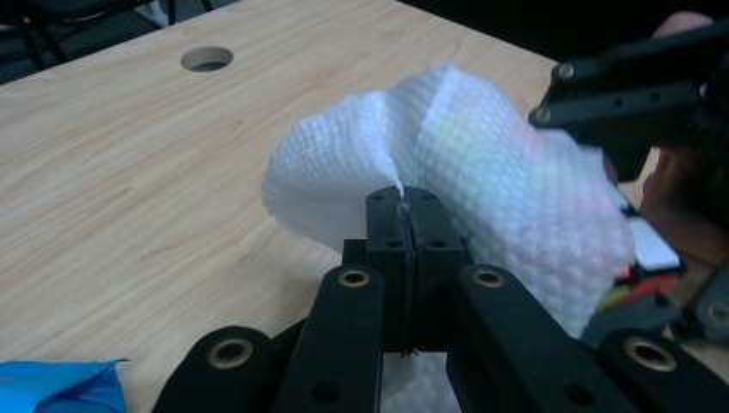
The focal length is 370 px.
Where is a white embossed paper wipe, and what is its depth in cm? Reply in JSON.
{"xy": [482, 181], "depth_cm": 9.9}
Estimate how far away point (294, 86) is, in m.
0.340
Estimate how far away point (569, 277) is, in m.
0.087
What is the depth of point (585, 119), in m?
0.140
